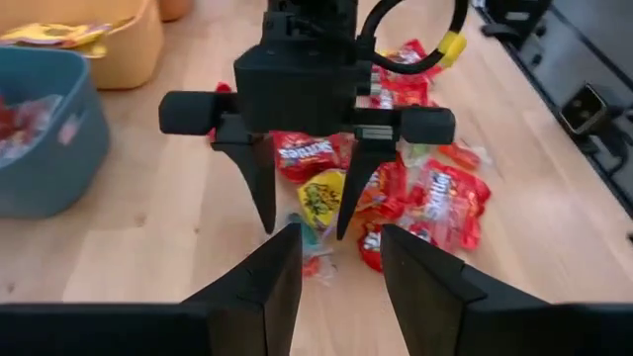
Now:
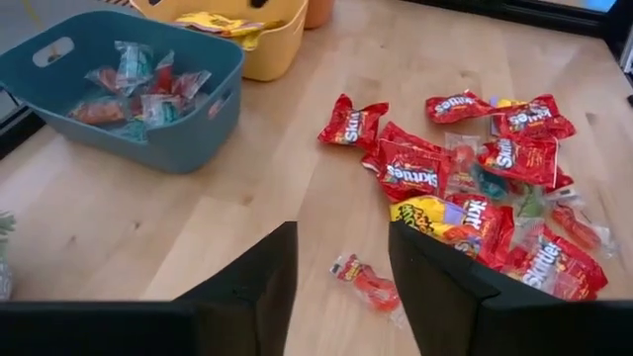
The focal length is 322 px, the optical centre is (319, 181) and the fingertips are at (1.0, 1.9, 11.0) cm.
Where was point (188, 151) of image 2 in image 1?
[50, 188]
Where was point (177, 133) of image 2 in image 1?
[22, 171]
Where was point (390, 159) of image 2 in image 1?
[281, 144]
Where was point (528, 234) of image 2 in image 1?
[421, 172]
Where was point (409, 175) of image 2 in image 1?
[304, 151]
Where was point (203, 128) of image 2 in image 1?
[58, 156]
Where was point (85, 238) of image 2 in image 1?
out of view
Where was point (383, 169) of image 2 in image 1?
[277, 154]
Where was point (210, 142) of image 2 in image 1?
[77, 171]
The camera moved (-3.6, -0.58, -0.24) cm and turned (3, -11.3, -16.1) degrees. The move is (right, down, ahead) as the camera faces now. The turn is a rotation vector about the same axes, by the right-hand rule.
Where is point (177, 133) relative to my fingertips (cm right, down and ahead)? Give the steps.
Match in image 1: (22, 171)
Lens distortion: small
With the camera's turn undone = (22, 171) rotated by (-3, 11.3, 16.1) degrees = (133, 126)
Shift in x = 133 - 177 = -44 px
Pixels from centre = 133 - 319 = -186 px
Depth = (focal length * move right - pixels from centre * move ahead) / shift = (322 * (-3.6) - (-186) * (-0.24)) / (-44) = (-1159.2 - 44.64) / (-44) = -1203.84 / (-44) = 27.4 cm
Right of the camera = (x - centre x) * depth / focal length = (177 - 319) * 27.4 / 322 = -12.1 cm
Down from the camera = (y - centre y) * depth / focal length = (133 - 181) * 27.4 / 322 = -4.1 cm
From the fingertips = (right, down, depth) - fingertips = (-12.1, -4.1, 27.4) - (1.0, 1.9, 11.0) = (-13.1, -6.0, 16.4) cm
Is that point where the fingertips would close? no
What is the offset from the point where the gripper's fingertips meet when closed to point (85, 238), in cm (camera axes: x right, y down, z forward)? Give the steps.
Match in image 1: out of view, so can't triangulate
Depth ≈ 27.3 cm
Right of the camera ≈ -20.1 cm
Down from the camera ≈ 5.0 cm
From the fingertips = (right, down, depth) - fingertips = (-20.1, 5.0, 27.3) - (1.0, 1.9, 11.0) = (-21.1, 3.1, 16.3) cm
Is that point where the fingertips would close? no
